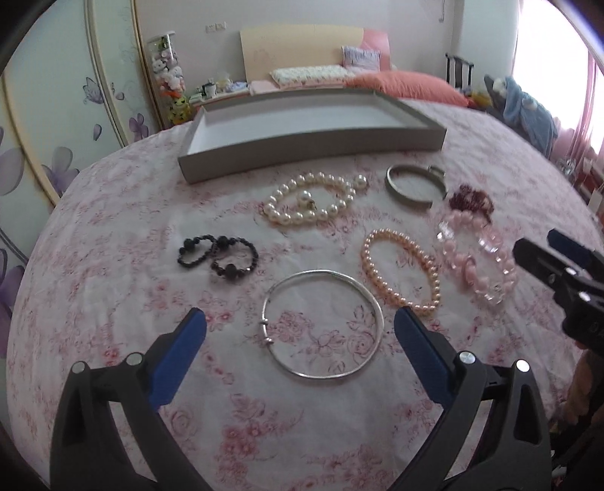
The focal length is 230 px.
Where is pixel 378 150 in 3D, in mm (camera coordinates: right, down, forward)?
(91, -112, 244)

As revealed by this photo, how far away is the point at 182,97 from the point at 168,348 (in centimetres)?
217.8

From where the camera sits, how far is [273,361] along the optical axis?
4.57 inches

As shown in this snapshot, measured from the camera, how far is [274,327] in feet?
0.423

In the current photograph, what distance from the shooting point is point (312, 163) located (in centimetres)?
23.4

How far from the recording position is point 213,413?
95mm

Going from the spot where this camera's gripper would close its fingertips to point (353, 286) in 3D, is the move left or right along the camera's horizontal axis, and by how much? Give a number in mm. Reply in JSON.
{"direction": "right", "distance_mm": 34}

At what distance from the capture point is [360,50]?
1566 millimetres

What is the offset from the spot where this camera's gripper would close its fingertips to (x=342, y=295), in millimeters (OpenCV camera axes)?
(26, -4, 10)

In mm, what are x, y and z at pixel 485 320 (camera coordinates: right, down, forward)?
(129, 52, 118)

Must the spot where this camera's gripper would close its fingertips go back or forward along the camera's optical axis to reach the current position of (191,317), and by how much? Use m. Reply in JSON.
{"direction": "back", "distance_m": 0.034}

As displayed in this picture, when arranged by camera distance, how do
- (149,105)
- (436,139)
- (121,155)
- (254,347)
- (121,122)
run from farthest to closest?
(149,105) → (121,122) → (121,155) → (436,139) → (254,347)

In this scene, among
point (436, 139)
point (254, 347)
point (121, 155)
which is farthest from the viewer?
point (121, 155)

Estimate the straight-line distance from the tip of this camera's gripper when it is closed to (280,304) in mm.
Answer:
14

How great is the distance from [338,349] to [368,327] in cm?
2.3

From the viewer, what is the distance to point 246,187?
0.694 feet

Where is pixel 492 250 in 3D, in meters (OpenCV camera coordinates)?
(0.170, 0.004, 0.155)

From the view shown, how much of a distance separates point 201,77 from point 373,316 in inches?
91.20

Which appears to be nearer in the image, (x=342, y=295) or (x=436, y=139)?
(x=342, y=295)

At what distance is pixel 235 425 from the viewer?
0.091 metres

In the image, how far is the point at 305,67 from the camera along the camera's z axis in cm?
162.1

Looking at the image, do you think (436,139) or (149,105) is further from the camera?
(149,105)

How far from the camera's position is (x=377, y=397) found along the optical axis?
100 mm

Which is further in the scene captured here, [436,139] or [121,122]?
[121,122]

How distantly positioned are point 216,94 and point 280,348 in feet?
6.651

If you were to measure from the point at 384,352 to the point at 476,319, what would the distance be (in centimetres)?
7.5

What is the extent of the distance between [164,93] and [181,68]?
0.851 ft
